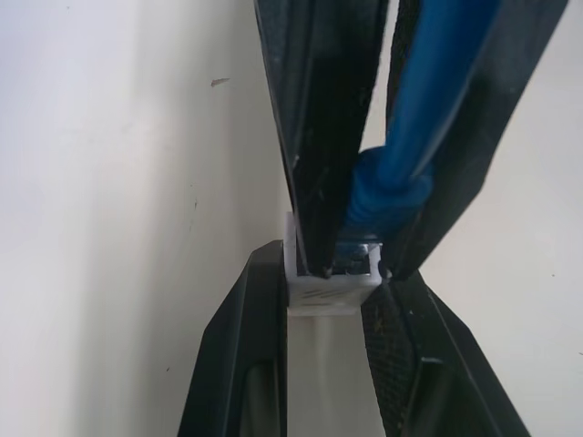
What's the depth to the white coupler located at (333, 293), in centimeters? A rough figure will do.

8 cm

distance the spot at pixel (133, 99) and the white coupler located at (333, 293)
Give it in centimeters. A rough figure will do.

10 cm

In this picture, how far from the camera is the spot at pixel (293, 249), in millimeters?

78 mm

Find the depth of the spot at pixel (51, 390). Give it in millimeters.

96 mm

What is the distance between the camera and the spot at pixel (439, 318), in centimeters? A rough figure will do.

7 cm

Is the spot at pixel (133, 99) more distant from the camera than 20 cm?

no

